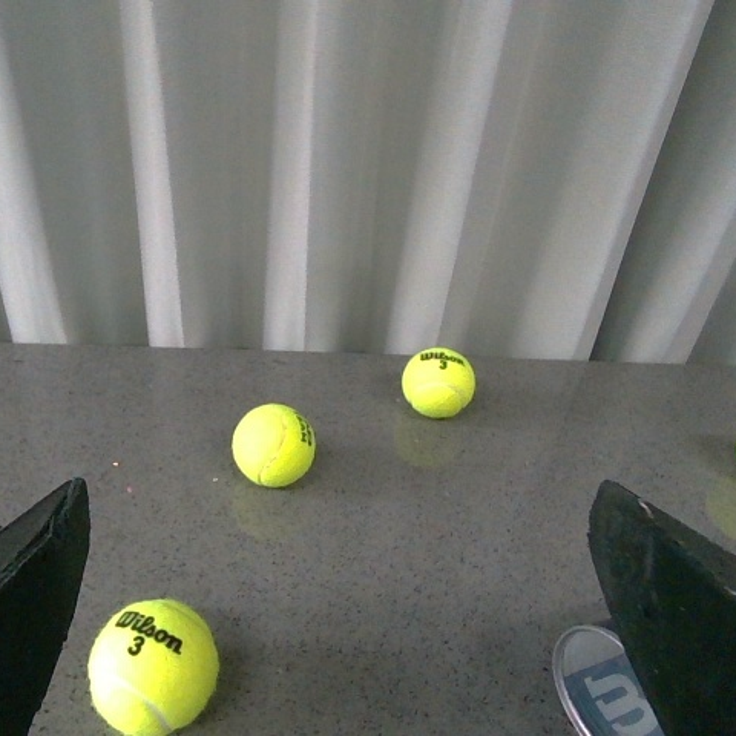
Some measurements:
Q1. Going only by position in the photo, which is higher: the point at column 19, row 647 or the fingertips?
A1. The fingertips

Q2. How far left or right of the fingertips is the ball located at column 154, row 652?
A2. 7.2 centimetres to the left

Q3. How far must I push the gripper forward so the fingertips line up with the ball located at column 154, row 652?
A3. About 12.2 centimetres

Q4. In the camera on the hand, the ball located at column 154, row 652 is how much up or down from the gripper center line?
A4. 20.8 centimetres down

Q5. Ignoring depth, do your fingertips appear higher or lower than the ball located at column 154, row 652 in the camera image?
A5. Higher

